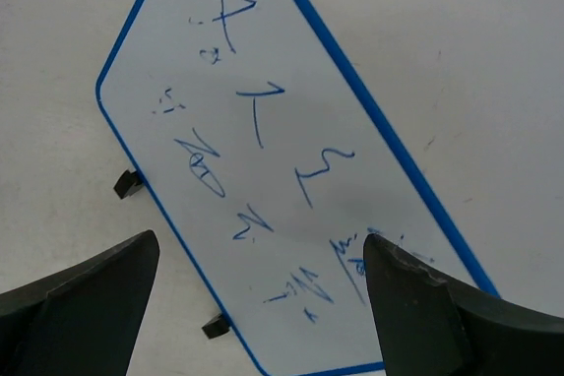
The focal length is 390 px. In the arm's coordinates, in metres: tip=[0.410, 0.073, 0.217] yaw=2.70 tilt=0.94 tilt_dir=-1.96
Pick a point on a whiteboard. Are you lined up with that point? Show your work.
Whiteboard: pixel (270, 158)
Where the gripper would land if lowered vertically: (279, 232)
Error right in the image ≈ -0.004 m
Error up in the image ≈ 0.046 m
Image right, in the arm's axes = (cos(yaw), sin(yaw)) = (cos(2.70), sin(2.70)) = (-0.904, 0.427)
Image up, in the arm's axes = (-sin(yaw), cos(yaw)) = (-0.427, -0.904)
Move = error right × image right + error up × image up = -0.004 × (-0.904, 0.427) + 0.046 × (-0.427, -0.904) = (-0.016, -0.043) m
Target = tip + move = (0.410, 0.073) + (-0.016, -0.043) = (0.394, 0.030) m
Distance to move = √((-0.016)² + (-0.043)²) = 0.046 m
Lined up (within 0.02 m)? 0.046 ≥ 0.02, so no
